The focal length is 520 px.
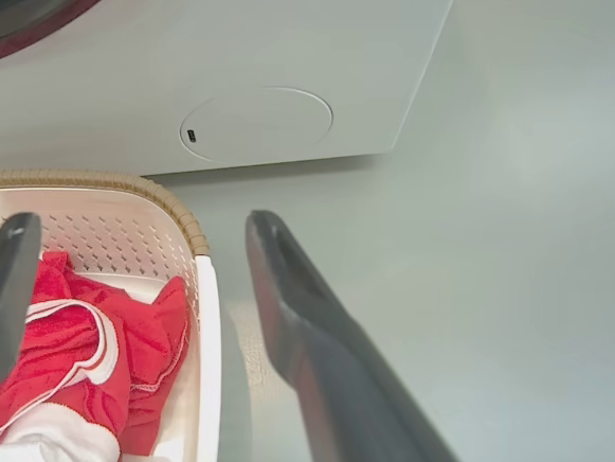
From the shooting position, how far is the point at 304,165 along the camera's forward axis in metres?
0.46

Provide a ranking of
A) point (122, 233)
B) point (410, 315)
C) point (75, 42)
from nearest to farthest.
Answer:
point (75, 42), point (122, 233), point (410, 315)

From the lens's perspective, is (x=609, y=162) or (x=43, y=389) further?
(x=609, y=162)

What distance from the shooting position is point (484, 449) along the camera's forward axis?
0.38 metres

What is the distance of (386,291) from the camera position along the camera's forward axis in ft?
1.37

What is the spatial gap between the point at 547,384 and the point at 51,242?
35.0 cm

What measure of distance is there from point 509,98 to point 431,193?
0.366 feet

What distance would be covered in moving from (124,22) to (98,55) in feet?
0.10

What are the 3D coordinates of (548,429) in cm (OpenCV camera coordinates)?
(14.8, 12.6, 38.4)

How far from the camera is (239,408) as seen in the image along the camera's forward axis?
0.38 metres

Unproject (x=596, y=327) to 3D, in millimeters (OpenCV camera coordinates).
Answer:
(188, 65, 412)

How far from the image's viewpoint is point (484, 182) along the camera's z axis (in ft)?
1.49

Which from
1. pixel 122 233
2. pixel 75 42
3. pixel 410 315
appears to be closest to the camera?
pixel 75 42

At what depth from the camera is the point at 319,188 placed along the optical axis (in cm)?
45.2

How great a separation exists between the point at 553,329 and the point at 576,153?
14.4 centimetres

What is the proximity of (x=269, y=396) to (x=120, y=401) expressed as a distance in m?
0.12

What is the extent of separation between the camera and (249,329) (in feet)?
1.32

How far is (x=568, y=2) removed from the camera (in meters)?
0.53

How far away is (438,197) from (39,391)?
327 millimetres

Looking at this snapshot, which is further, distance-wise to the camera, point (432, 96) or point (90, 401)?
point (432, 96)

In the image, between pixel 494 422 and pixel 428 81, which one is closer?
pixel 494 422

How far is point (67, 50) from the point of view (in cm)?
27.6

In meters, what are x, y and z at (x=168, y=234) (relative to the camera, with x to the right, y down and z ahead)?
(-0.083, 0.003, 0.312)
